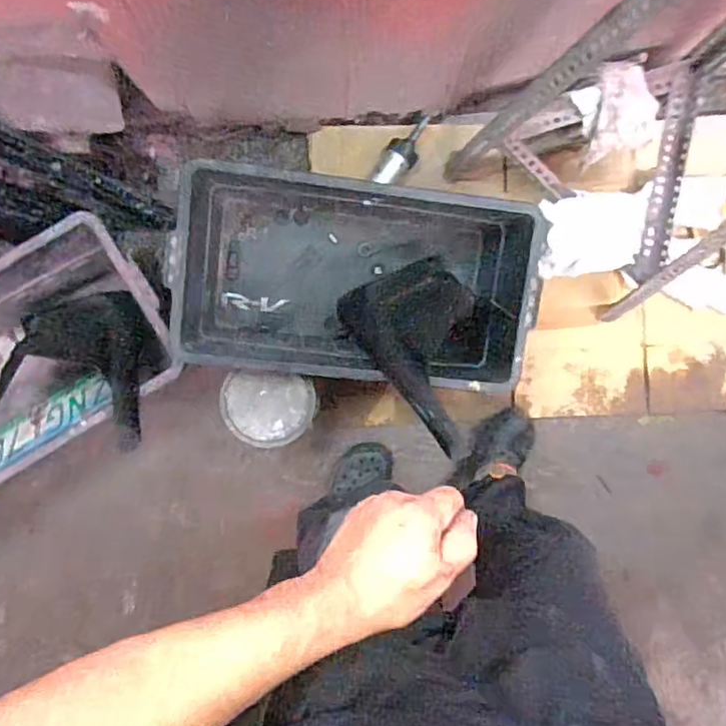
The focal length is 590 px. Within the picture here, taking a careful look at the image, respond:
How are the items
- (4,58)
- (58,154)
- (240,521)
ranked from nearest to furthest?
(4,58)
(58,154)
(240,521)

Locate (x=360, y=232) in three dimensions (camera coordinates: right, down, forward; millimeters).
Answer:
(-4, -256, 1162)

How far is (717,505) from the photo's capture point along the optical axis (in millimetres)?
1309

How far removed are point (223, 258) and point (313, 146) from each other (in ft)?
1.04

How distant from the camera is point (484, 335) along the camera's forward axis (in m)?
1.14

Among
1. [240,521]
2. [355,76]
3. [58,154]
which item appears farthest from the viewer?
[240,521]

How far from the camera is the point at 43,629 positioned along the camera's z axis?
3.951ft

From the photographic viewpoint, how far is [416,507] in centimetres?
39.7

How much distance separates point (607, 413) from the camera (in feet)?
4.11

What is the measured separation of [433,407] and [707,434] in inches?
24.77

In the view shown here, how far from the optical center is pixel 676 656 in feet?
4.15

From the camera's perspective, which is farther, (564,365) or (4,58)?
(564,365)

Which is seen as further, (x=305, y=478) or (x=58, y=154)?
(x=305, y=478)

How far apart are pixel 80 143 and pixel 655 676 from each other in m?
1.57

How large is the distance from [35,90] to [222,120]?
0.35 metres

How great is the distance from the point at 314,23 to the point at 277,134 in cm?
22.2

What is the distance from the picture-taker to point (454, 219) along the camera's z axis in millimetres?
1129

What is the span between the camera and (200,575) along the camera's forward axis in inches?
50.93

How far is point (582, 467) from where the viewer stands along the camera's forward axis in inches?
50.30

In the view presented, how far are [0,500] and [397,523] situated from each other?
1.09 m

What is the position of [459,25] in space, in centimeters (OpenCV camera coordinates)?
(17.7, -62.1, 108.6)

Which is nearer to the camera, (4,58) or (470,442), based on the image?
(4,58)

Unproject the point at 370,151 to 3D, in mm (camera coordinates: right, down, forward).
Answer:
(15, -450, 1259)
